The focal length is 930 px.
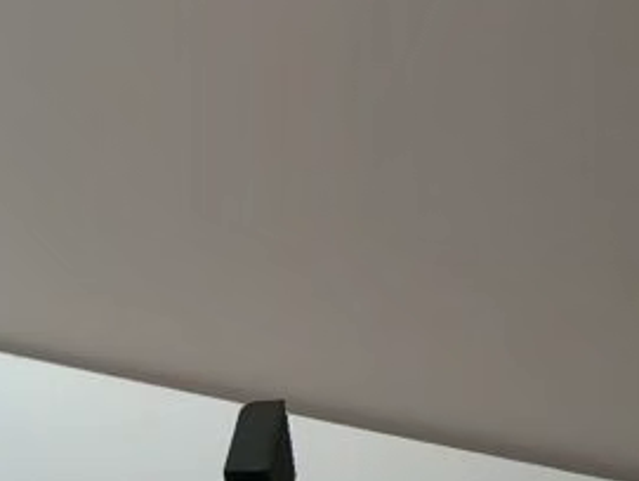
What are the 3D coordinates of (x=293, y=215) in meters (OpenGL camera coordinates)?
(-0.012, 0.013, -0.473)

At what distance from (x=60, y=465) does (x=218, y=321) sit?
0.105 m

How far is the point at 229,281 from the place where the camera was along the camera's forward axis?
1.680 feet

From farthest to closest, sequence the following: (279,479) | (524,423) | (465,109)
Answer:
1. (524,423)
2. (465,109)
3. (279,479)

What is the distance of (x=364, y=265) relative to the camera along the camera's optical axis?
46.7 cm

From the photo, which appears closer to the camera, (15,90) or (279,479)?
(279,479)

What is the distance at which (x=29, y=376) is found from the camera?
56.3 cm

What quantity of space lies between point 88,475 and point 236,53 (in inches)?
8.78

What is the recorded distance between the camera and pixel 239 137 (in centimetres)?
46.6

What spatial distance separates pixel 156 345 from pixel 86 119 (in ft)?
0.451

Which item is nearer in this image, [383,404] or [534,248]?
[534,248]

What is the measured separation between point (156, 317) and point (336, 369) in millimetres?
111

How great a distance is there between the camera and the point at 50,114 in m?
0.515

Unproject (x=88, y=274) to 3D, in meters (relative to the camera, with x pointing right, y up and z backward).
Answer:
(-0.130, -0.019, -0.557)

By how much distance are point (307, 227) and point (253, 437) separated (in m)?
0.316

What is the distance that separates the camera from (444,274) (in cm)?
44.7

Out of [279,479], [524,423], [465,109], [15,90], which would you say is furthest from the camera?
[15,90]

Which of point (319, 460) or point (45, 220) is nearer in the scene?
point (319, 460)

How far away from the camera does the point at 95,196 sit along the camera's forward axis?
0.529 meters

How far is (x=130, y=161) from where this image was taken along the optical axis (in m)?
0.506

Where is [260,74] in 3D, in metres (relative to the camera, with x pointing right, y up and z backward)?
(-0.027, 0.079, -0.443)

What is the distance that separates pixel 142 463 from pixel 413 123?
8.79 inches

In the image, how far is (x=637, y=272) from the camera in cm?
39.9
